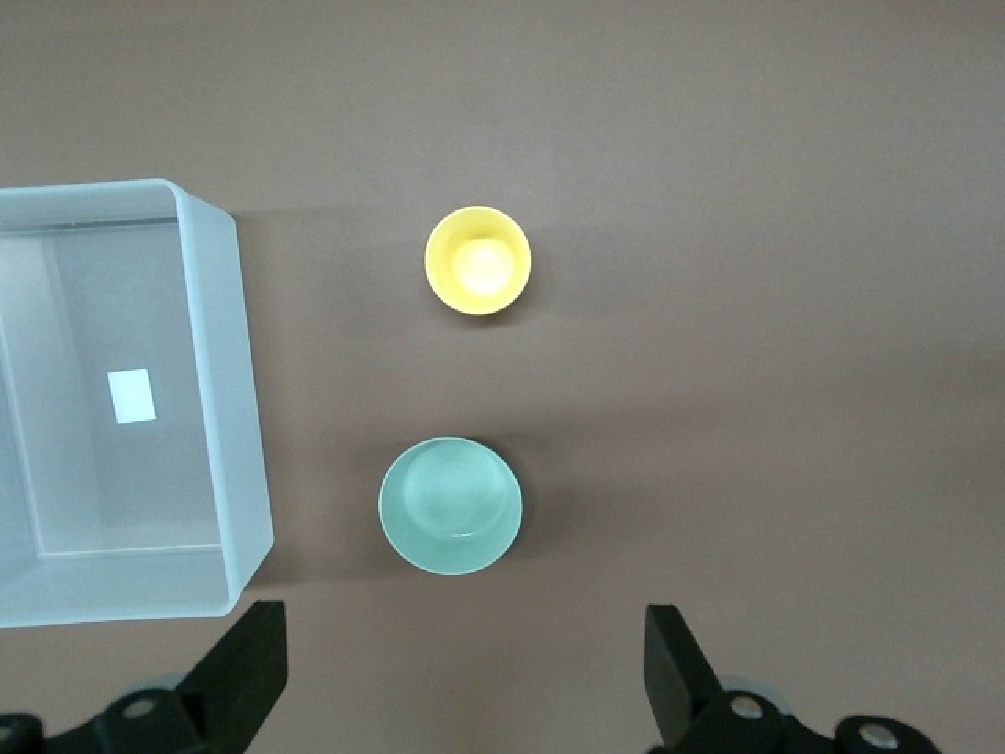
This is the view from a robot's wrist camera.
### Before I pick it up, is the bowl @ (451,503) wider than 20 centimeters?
No.

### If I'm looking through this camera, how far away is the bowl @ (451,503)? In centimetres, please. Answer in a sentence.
The image puts the bowl @ (451,503) at a depth of 55.6 centimeters.

